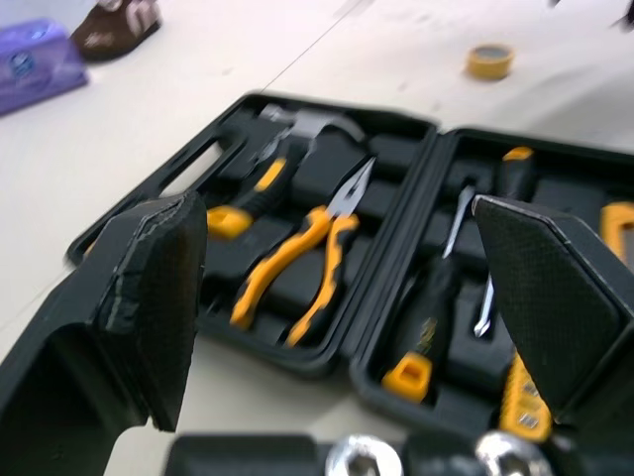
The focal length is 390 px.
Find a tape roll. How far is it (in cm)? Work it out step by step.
Pixel: (489, 61)
Edge pixels: (468, 61), (511, 61)
Span in the image = 511 - 468 = 43 px
Real span ≈ 4.1 cm
Depth = focal length · real span / span in the image = 390 · 4.1 / 43 = 37.2 cm
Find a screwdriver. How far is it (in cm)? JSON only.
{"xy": [423, 336], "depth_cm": 19.0}
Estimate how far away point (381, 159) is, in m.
0.285
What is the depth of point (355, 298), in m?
0.207
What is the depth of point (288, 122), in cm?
33.4
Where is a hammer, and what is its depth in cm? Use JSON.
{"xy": [228, 220], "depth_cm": 24.9}
